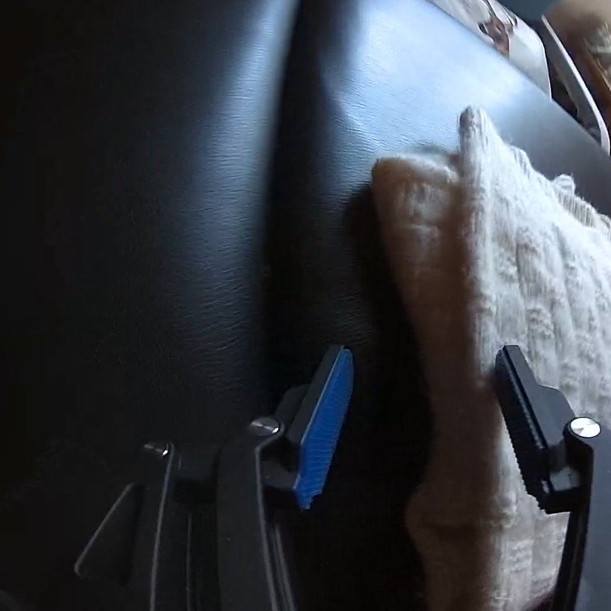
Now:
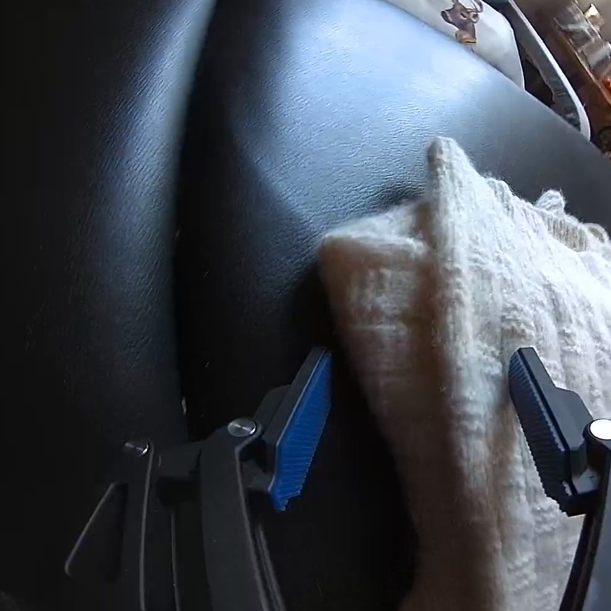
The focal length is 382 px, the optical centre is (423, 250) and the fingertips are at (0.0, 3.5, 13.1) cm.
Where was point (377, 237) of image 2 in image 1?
[421, 160]
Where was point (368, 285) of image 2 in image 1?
[412, 194]
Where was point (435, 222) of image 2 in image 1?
[465, 159]
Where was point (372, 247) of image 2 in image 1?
[417, 166]
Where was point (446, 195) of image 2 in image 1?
[475, 143]
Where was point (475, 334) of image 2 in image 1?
[494, 237]
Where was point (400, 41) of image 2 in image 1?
[448, 40]
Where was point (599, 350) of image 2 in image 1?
[599, 294]
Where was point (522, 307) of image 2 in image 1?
[533, 232]
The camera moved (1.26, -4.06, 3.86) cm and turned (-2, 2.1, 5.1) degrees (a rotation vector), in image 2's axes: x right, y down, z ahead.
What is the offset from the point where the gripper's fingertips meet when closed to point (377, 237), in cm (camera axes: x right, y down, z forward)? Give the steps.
Same point in image 1: (421, 160)
Lens distortion: small
Without the rotation = (421, 160) rotated by (2, -2.1, -5.1) degrees = (398, 147)
Parallax in y = 147 - 237 = -90 px
Pixels from centre = 147 - 250 = -103 px
Depth = (focal length × move down - pixels from centre × move ahead) / parallax = (382 × (-4.06) - (-103) × 3.86) / (-90) = (-1550.92 - (-397.58)) / (-90) = -1153.34 / (-90) = 12.8 cm
Right of the camera = (x - centre x) × depth / focal length = (377 - 423) × 12.8 / 382 = -1.5 cm
Down from the camera = (y - centre y) × depth / focal length = (237 - 250) × 12.8 / 382 = -0.4 cm
Offset = (right, down, depth) - fingertips = (-1.5, -0.4, 12.8) - (0.0, 3.5, 13.1) = (-1.5, -3.9, -0.3) cm
If I closed now, would that point be between the fingertips? no
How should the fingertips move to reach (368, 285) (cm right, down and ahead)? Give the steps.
Same point in image 1: (412, 194)
Lens distortion: small
Without the rotation = (412, 194) rotated by (2, -2.1, -5.1) degrees = (392, 182)
Parallax in y = 182 - 285 = -103 px
Pixels from centre = 182 - 250 = -68 px
Depth = (focal length × move down - pixels from centre × move ahead) / parallax = (382 × (-4.06) - (-68) × 3.86) / (-103) = (-1550.92 - (-262.48)) / (-103) = -1288.44 / (-103) = 12.5 cm
Right of the camera = (x - centre x) × depth / focal length = (368 - 423) × 12.5 / 382 = -1.8 cm
Down from the camera = (y - centre y) × depth / focal length = (285 - 250) × 12.5 / 382 = 1.1 cm
Offset = (right, down, depth) - fingertips = (-1.8, 1.1, 12.5) - (0.0, 3.5, 13.1) = (-1.8, -2.4, -0.6) cm
If I closed now, would that point be between the fingertips? no
